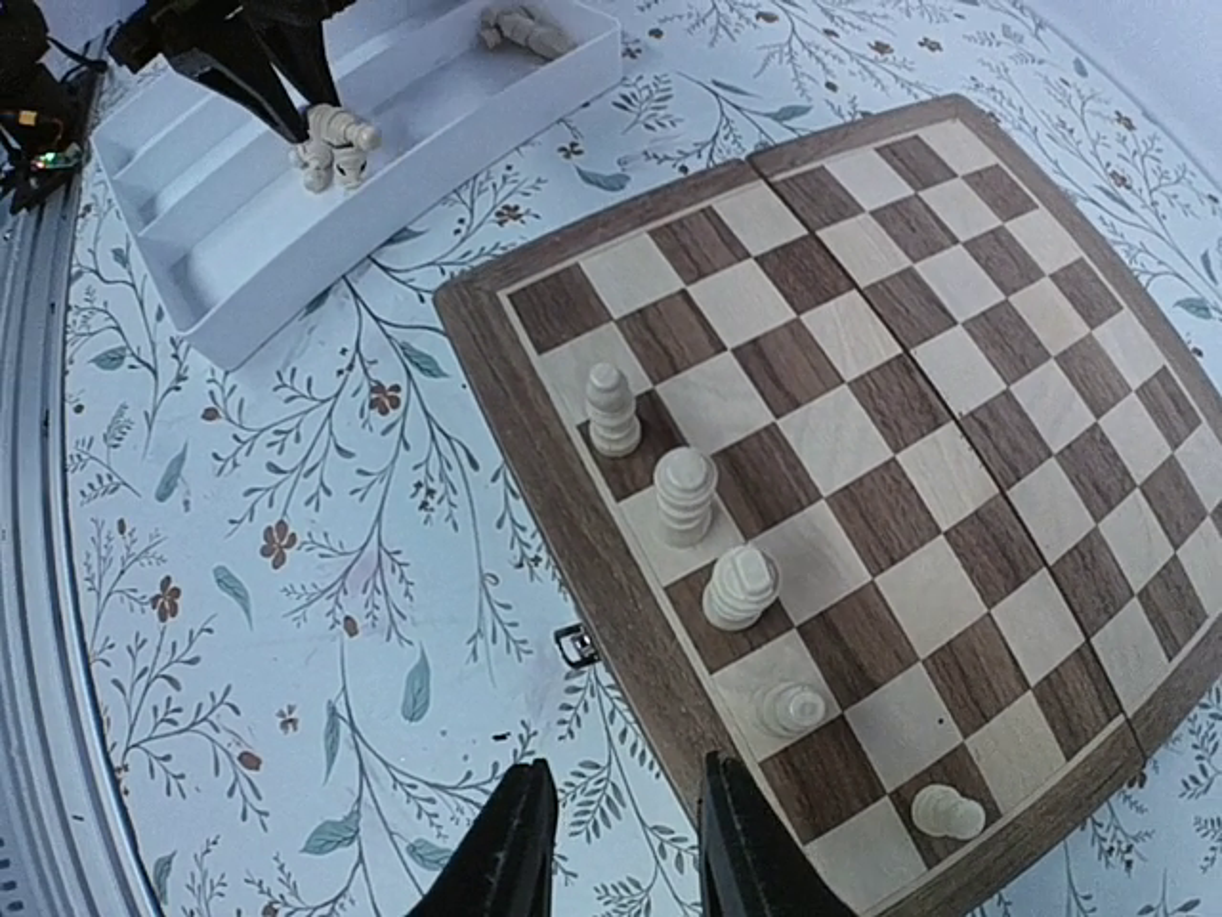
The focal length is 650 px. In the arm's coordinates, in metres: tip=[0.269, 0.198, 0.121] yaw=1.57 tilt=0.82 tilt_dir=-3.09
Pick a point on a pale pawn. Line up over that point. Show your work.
Pale pawn: at (608, 392)
Spot straight below the gripper: (640, 742)
Gap right in the image ≈ -0.005 m
Gap up in the image ≈ 0.095 m
Image right, in the arm's axes = (cos(yaw), sin(yaw)) = (cos(1.57), sin(1.57)) = (0.001, 1.000)
Image up, in the arm's axes = (-sin(yaw), cos(yaw)) = (-1.000, 0.001)
Move = gap right × image right + gap up × image up = -0.005 × (0.001, 1.000) + 0.095 × (-1.000, 0.001) = (-0.095, -0.005) m
Goal = tip + move = (0.269, 0.198) + (-0.095, -0.005) = (0.174, 0.193) m
Distance to move = √((-0.095)² + (-0.005)²) = 0.095 m
Already lined up (within 0.02 m)? 0.095 ≥ 0.02, so no
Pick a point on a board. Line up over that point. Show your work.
Board: at (951, 419)
Spot straight below the gripper: (640, 742)
Gap right in the image ≈ 0.113 m
Gap up in the image ≈ 0.100 m
Image right, in the arm's axes = (cos(yaw), sin(yaw)) = (cos(1.57), sin(1.57)) = (0.001, 1.000)
Image up, in the arm's axes = (-sin(yaw), cos(yaw)) = (-1.000, 0.001)
Move = gap right × image right + gap up × image up = 0.113 × (0.001, 1.000) + 0.100 × (-1.000, 0.001) = (-0.100, 0.113) m
Goal = tip + move = (0.269, 0.198) + (-0.100, 0.113) = (0.169, 0.311) m
Distance to move = √((-0.100)² + 0.113²) = 0.151 m
Already lined up (within 0.02 m)? 0.151 ≥ 0.02, so no
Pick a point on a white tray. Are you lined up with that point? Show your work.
White tray: at (235, 239)
Spot straight below the gripper: (640, 742)
Gap right in the image ≈ -0.208 m
Gap up in the image ≈ 0.234 m
Image right, in the arm's axes = (cos(yaw), sin(yaw)) = (cos(1.57), sin(1.57)) = (0.001, 1.000)
Image up, in the arm's axes = (-sin(yaw), cos(yaw)) = (-1.000, 0.001)
Move = gap right × image right + gap up × image up = -0.208 × (0.001, 1.000) + 0.234 × (-1.000, 0.001) = (-0.234, -0.208) m
Goal = tip + move = (0.269, 0.198) + (-0.234, -0.208) = (0.035, -0.010) m
Distance to move = √((-0.234)² + (-0.208)²) = 0.313 m
Lined up (within 0.02 m)? 0.313 ≥ 0.02, so no
